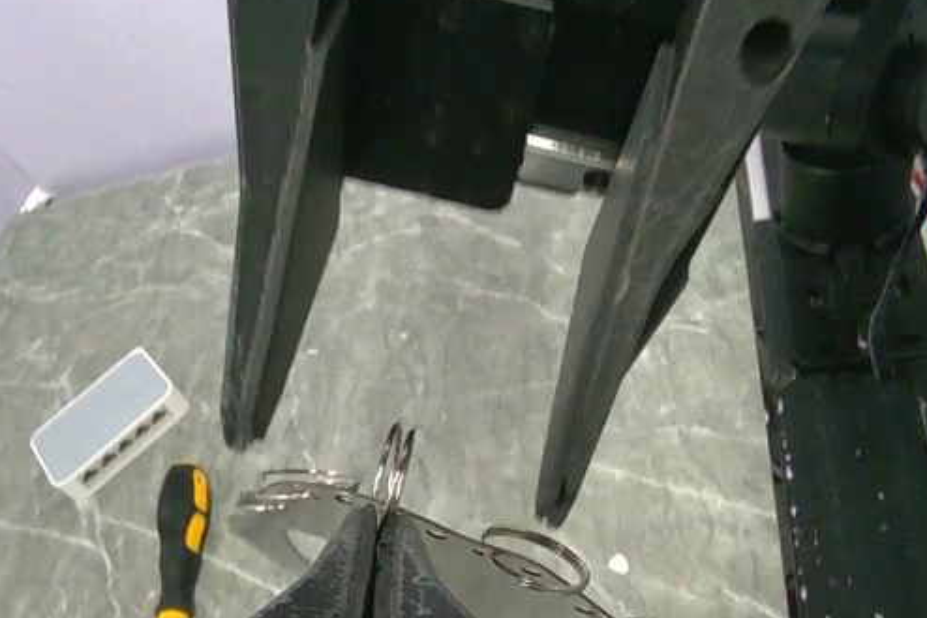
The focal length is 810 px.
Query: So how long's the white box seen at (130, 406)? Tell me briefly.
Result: Looks like 103 mm.
